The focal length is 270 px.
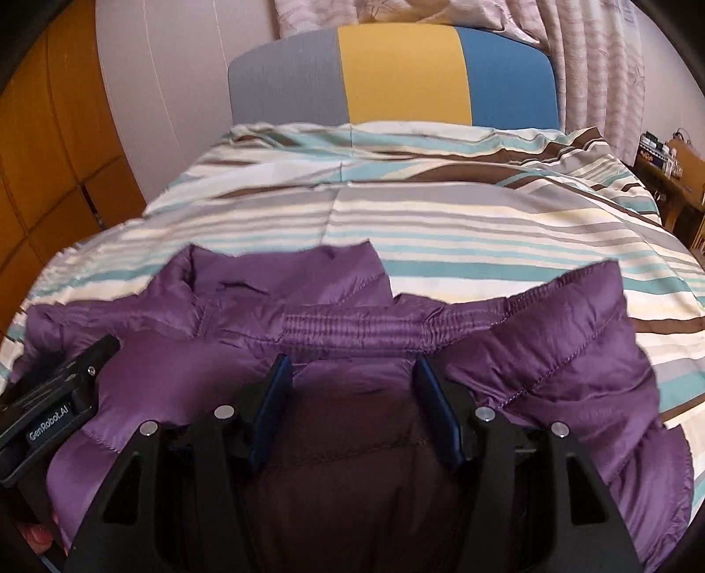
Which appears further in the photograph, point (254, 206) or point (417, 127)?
point (417, 127)

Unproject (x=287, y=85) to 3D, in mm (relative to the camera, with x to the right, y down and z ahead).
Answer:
(-196, -638, 625)

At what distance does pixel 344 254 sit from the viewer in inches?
6.83

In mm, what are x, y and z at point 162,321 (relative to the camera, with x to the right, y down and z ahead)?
(-116, 16, 136)

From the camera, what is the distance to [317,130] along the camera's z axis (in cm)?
66.0

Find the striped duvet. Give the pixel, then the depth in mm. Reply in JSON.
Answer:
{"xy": [485, 221], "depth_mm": 232}

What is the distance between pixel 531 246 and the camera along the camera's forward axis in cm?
20.3

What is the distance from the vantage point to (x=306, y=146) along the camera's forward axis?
0.651 metres

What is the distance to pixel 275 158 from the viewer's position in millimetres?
531

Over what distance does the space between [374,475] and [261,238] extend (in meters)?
0.231

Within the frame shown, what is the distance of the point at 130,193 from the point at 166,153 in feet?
1.159

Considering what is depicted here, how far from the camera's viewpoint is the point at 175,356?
109 mm

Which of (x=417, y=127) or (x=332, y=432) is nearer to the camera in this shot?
(x=332, y=432)

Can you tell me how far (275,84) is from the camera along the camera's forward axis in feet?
2.048

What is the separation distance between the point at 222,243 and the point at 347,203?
138mm

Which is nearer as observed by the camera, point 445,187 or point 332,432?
point 332,432

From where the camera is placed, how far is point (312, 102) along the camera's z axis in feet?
2.147

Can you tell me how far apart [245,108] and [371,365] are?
902mm
